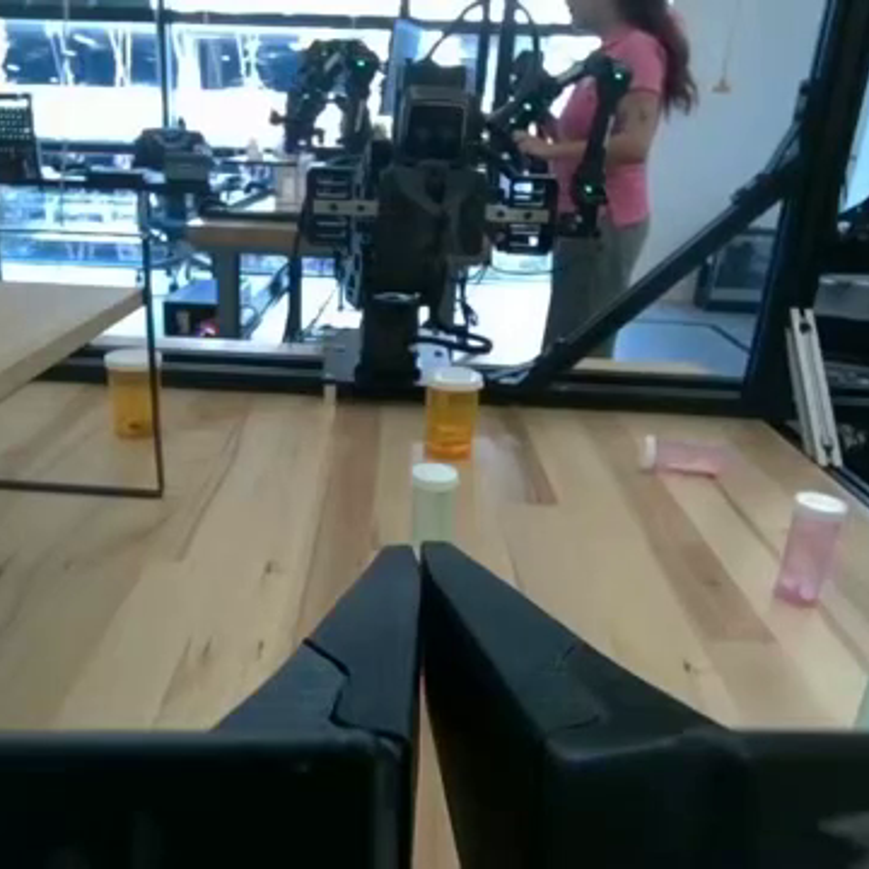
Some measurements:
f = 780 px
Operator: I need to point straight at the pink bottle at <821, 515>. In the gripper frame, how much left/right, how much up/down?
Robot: 254 millimeters right / 130 millimeters down
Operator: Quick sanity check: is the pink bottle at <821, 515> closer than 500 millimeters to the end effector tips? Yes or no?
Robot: yes
